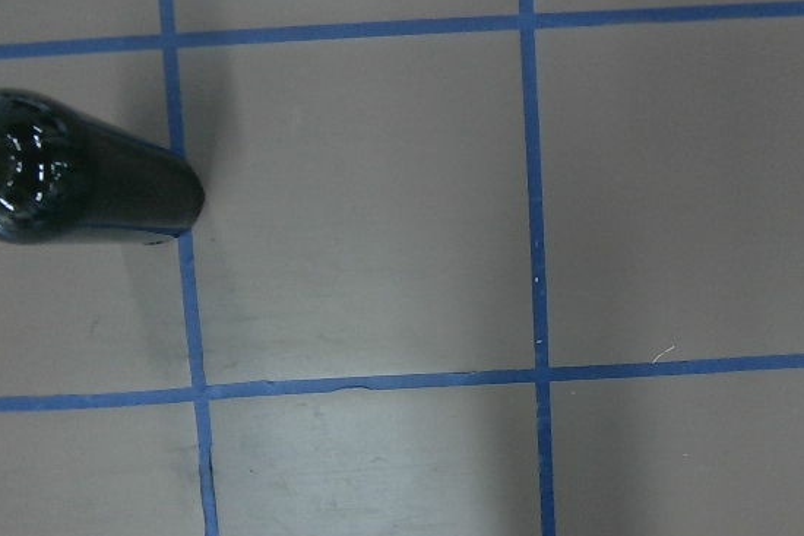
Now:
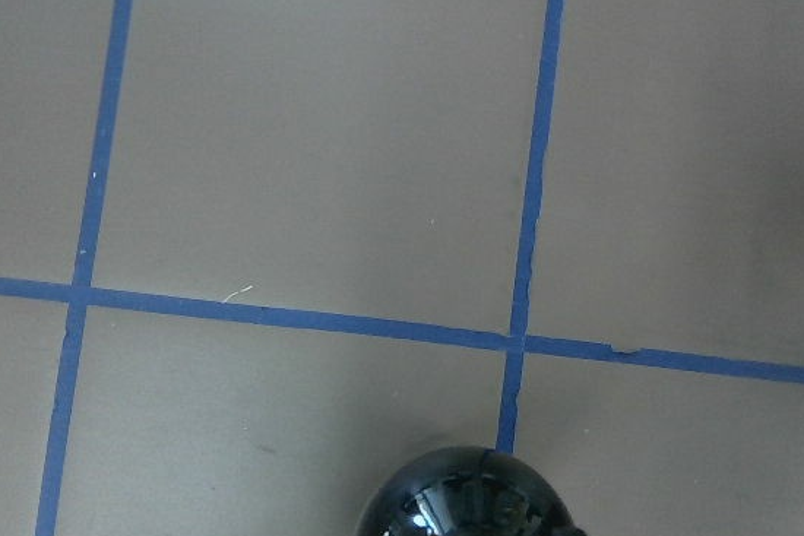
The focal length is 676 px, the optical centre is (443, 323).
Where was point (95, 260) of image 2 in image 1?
[549, 346]
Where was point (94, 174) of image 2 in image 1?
[536, 279]
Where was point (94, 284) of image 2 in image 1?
[551, 364]
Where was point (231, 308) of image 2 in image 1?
[661, 366]
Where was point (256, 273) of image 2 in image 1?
[676, 335]
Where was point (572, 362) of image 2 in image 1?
out of view
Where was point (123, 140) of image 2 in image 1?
[554, 248]
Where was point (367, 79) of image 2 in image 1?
[742, 159]
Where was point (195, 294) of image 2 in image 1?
[630, 359]
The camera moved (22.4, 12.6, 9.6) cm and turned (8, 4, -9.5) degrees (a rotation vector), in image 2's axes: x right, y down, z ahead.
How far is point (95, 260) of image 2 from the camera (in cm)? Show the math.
In image 1: (549, 346)
Lens distortion: small
Without the rotation = (549, 346) rotated by (-8, -4, 9.5) degrees = (489, 454)
Disparity in x = 489 - 95 = 394 px
Pixels from centre = 489 - 443 = 46 px
Depth = (focal length * move right - pixels from centre * move ahead) / disparity = (676 * 22.4 - 46 * 9.6) / 394 = (15142.4 - 441.6) / 394 = 14700.8 / 394 = 37.3 cm
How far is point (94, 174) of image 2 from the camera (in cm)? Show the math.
In image 1: (536, 279)
Lens distortion: small
Without the rotation = (536, 279) rotated by (-8, -4, 9.5) degrees = (487, 385)
Disparity in x = 487 - 94 = 393 px
Pixels from centre = 487 - 443 = 44 px
Depth = (focal length * move right - pixels from centre * move ahead) / disparity = (676 * 22.4 - 44 * 9.6) / 393 = (15142.4 - 422.4) / 393 = 14720 / 393 = 37.5 cm
